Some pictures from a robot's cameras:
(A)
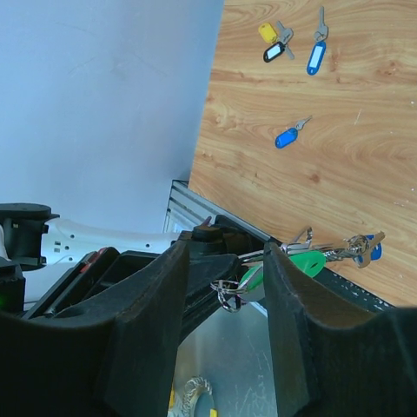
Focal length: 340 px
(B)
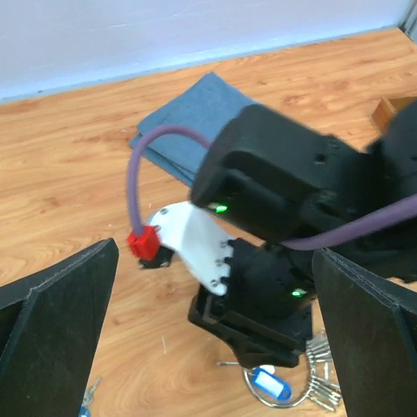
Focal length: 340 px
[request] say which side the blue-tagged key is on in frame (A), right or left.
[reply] right
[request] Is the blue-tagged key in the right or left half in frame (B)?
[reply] right
